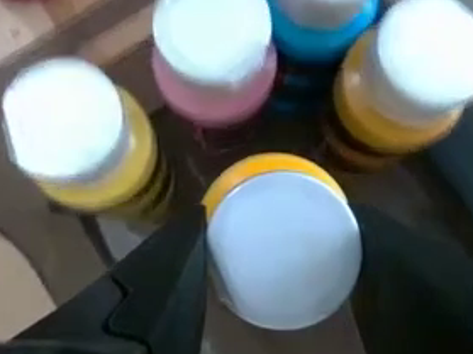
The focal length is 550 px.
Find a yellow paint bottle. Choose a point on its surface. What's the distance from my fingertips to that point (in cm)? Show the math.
Where the fingertips would meet: at (286, 225), depth ~ 10.9 cm
Yellow paint bottle: at (283, 243), depth ~ 9.2 cm
Ahead = object depth - fingertip depth = 9.2 - 10.9 = -1.7 cm
Right of the fingertips ~ -0.2 cm
Down from the fingertips ~ 0.0 cm
Distance = sqrt(ahead**2 + right**2 + down**2) = sqrt((-1.7)**2 + (-0.2)**2 + 0.0**2) = 1.7 cm
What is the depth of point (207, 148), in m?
0.201
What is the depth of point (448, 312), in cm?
6.4
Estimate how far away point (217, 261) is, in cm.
9.2
